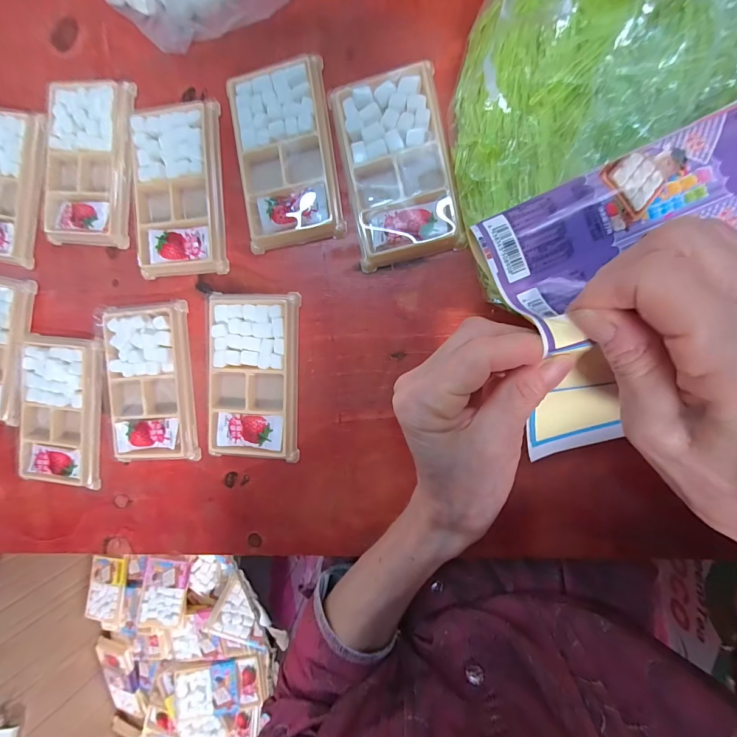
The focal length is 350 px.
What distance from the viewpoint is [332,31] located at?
277mm

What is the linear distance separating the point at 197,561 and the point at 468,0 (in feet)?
2.433

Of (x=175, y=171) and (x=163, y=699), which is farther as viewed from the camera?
(x=163, y=699)

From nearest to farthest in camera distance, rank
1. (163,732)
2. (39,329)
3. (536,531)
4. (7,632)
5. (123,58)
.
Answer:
(536,531) → (123,58) → (39,329) → (7,632) → (163,732)

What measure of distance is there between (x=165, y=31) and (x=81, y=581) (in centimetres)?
74.6

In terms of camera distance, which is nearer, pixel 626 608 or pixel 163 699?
pixel 626 608

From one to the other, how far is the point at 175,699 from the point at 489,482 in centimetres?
68.7

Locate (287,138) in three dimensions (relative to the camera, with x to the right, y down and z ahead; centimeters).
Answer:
(-6.2, -17.7, 27.3)

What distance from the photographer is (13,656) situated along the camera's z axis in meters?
0.493

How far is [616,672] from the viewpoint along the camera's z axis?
0.654 feet

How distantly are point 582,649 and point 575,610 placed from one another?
21mm

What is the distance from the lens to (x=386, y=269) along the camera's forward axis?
277 millimetres

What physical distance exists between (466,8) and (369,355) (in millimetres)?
261

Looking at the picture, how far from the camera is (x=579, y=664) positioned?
20.7 cm

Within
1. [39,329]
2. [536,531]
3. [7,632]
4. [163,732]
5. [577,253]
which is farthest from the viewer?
[163,732]

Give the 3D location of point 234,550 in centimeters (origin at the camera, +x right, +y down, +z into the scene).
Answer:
(-11.8, 15.9, 30.9)

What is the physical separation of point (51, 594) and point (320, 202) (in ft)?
2.288

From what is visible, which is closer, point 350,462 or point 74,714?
point 350,462

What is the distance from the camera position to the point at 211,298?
0.969 feet

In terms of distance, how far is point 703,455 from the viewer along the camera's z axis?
12.0 cm

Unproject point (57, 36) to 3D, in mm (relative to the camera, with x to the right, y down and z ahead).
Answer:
(-274, -292, 312)

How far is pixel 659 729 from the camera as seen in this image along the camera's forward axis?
0.576ft

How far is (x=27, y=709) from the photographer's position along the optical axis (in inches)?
19.92
